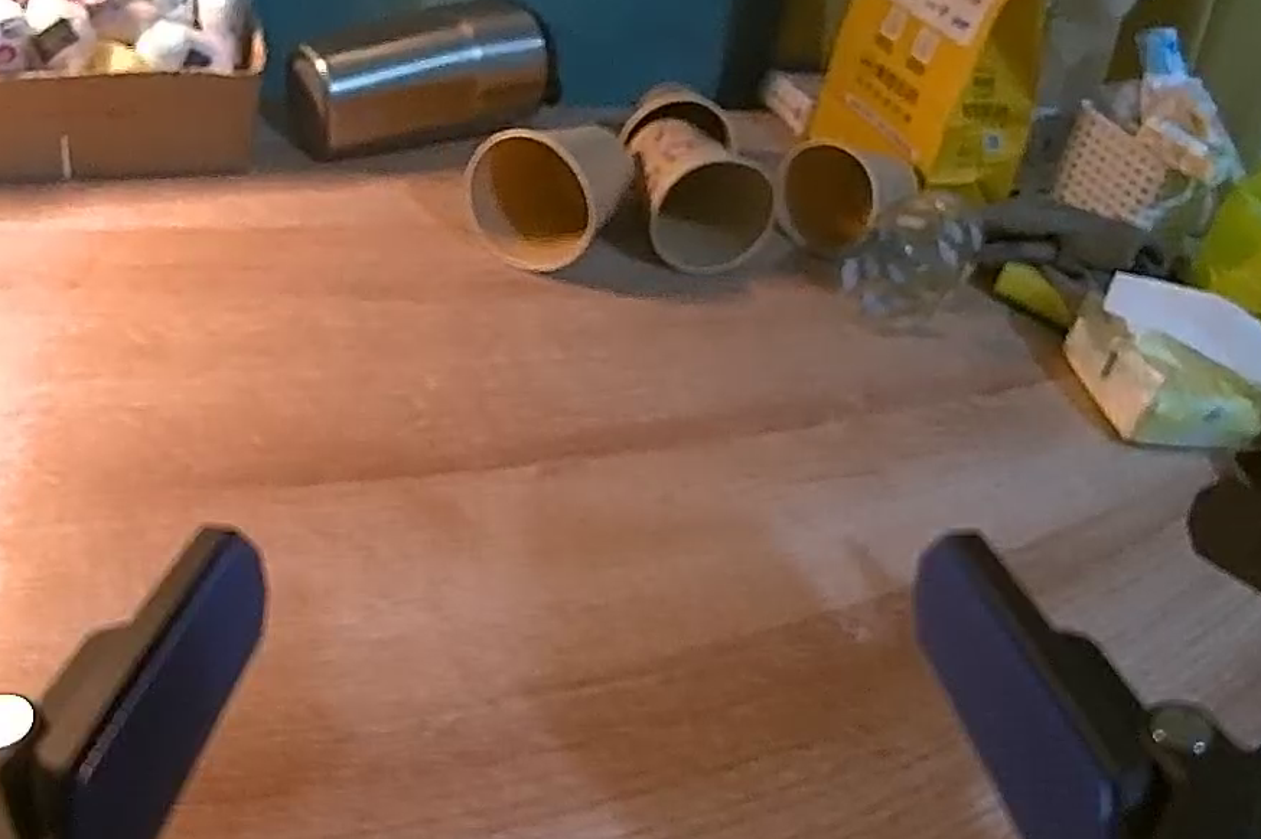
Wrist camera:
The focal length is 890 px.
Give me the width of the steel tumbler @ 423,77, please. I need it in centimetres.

8.1cm

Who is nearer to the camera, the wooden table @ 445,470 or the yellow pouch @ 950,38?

the wooden table

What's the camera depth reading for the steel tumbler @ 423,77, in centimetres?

51.1cm

